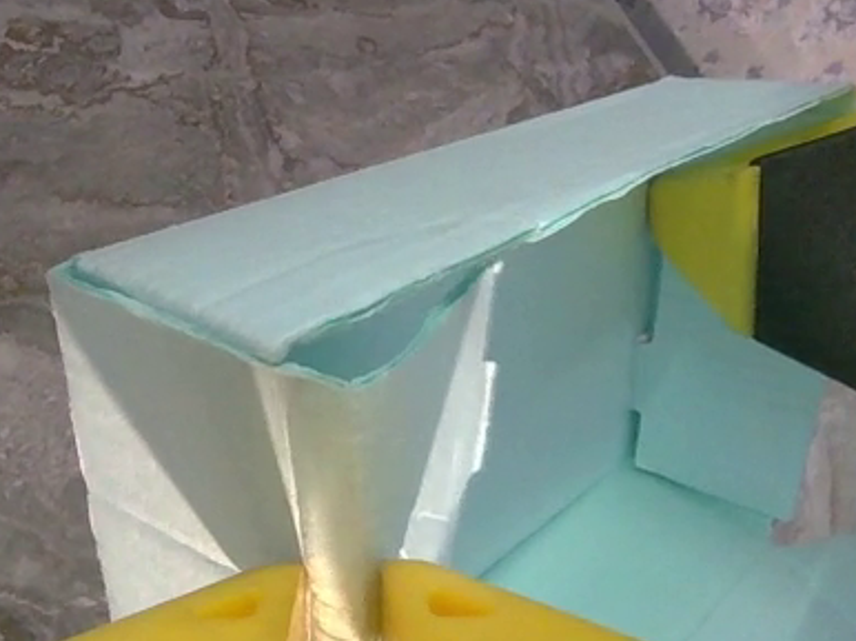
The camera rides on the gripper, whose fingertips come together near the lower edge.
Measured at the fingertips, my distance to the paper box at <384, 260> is 4 centimeters.
